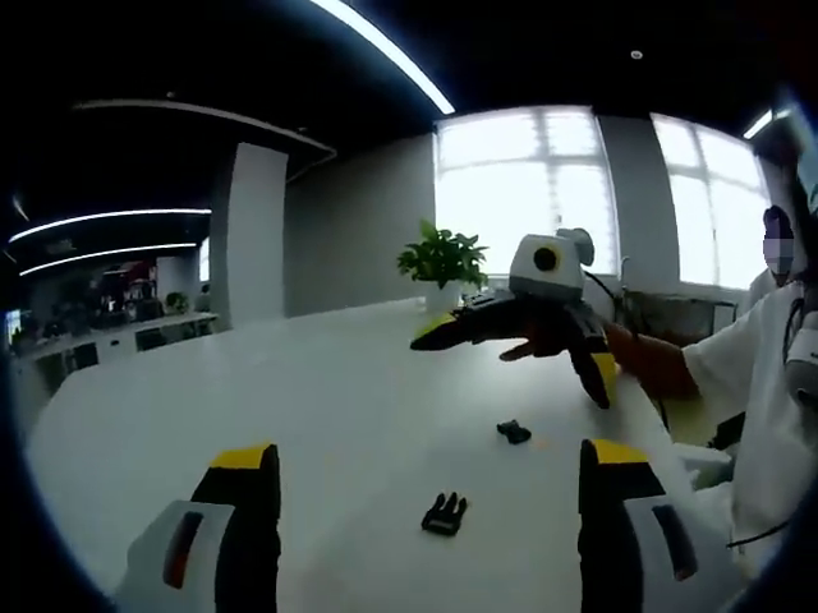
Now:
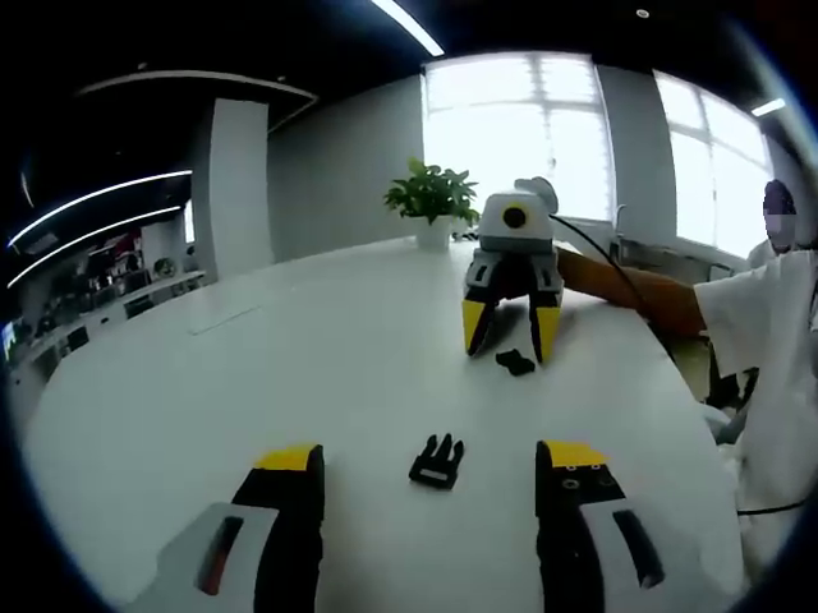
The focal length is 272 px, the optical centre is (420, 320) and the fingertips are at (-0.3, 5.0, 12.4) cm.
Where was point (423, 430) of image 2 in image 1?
[431, 489]
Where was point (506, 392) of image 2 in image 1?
[506, 455]
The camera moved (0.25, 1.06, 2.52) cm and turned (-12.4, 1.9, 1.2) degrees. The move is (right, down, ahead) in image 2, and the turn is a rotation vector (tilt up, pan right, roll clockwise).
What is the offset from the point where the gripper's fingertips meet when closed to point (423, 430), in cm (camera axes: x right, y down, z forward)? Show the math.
Match in image 1: (431, 489)
Lens distortion: too large to triangulate
Depth by eye ≈ 14.3 cm
Right of the camera ≈ 0.2 cm
Down from the camera ≈ 6.2 cm
Offset = (right, down, depth) − fingertips = (0.2, 6.2, 14.3) − (-0.3, 5.0, 12.4) = (0.5, 1.2, 1.9) cm
Would closing now pinch that exact spot? no
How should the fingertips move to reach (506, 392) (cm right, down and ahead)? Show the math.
Match in image 1: (506, 455)
Lens distortion: too large to triangulate
Depth by eye ≈ 17.0 cm
Right of the camera ≈ 5.7 cm
Down from the camera ≈ 4.8 cm
Offset = (right, down, depth) − fingertips = (5.7, 4.8, 17.0) − (-0.3, 5.0, 12.4) = (6.0, -0.2, 4.6) cm
Would closing now pinch that exact spot? no
